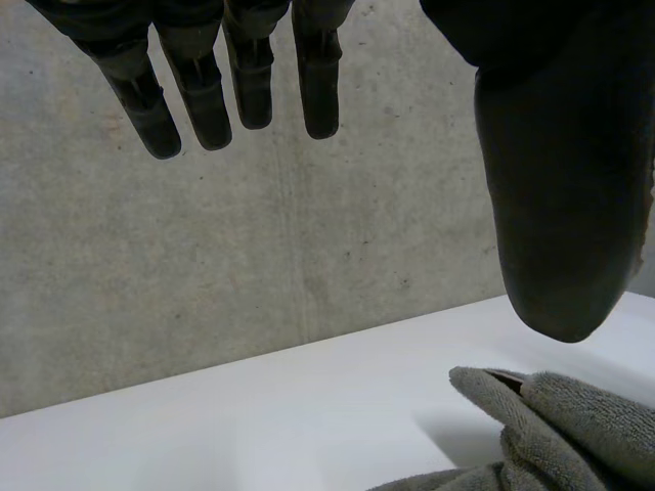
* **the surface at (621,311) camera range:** 73 cm
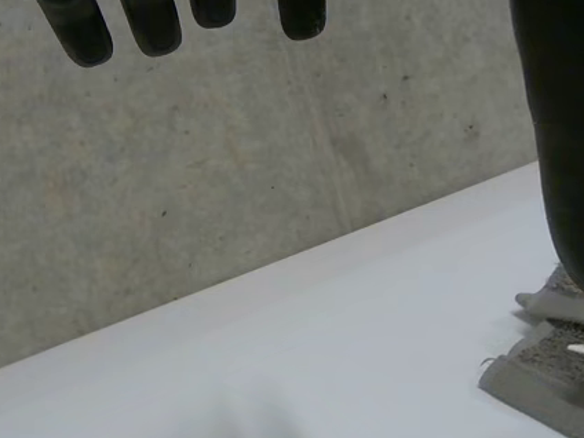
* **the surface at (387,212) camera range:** 71 cm
